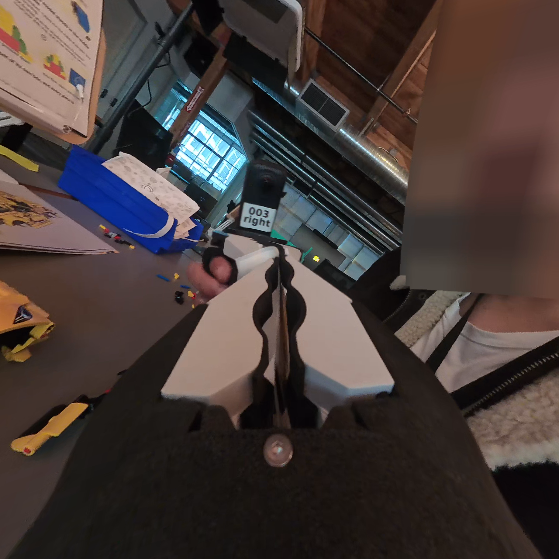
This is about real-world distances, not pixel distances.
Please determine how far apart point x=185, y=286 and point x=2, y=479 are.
41.4 centimeters
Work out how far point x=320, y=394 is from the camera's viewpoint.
6.9 centimeters
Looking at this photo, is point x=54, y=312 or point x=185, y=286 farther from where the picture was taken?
point x=185, y=286
